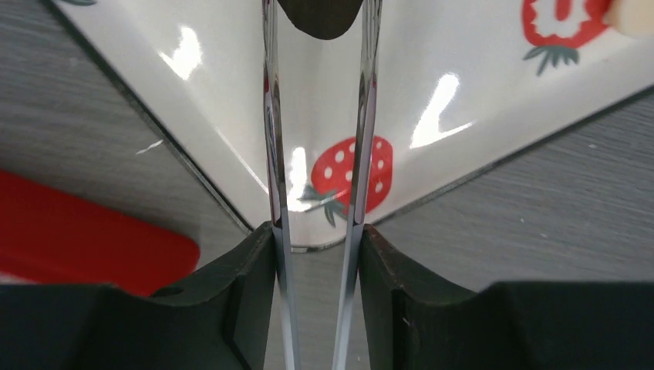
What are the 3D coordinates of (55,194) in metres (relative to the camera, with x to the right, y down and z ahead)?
(-0.166, 0.003, 0.205)

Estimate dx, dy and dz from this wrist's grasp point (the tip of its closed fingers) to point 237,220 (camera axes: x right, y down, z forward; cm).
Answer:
(-4.8, 0.1, 5.0)

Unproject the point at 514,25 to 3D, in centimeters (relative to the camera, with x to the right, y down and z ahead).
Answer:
(9.3, -8.0, 16.0)

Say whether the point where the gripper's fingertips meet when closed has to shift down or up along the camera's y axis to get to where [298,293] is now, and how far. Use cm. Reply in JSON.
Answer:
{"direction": "down", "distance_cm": 6.0}

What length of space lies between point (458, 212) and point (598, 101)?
0.09m

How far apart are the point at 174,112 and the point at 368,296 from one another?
0.458ft

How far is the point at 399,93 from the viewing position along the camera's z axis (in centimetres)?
17.7

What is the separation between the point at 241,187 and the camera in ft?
0.65

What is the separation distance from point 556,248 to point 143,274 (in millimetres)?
266

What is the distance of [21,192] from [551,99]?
0.30m

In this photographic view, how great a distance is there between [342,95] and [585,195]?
0.17 m

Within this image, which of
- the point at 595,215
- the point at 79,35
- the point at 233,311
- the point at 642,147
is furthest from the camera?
the point at 595,215

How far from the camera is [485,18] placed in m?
0.16

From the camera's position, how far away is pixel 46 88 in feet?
0.59

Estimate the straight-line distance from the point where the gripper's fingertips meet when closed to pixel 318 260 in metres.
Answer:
0.09

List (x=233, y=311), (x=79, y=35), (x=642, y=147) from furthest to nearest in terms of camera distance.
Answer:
1. (x=642, y=147)
2. (x=79, y=35)
3. (x=233, y=311)

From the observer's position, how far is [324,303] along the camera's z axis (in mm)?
255

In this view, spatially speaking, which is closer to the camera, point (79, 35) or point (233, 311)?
point (233, 311)

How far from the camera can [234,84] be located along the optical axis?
176 mm

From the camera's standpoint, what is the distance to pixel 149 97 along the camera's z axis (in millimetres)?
171

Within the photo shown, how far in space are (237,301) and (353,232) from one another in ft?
0.22

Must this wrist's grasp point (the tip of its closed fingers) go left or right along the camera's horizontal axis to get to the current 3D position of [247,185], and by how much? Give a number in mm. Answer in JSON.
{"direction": "left", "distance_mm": 42}

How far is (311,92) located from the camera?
0.581 feet

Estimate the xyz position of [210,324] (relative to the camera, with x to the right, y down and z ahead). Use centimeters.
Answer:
(-1.9, 2.3, 5.6)

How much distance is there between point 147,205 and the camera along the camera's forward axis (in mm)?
215

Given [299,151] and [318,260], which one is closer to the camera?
[299,151]

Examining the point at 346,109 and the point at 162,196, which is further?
the point at 162,196
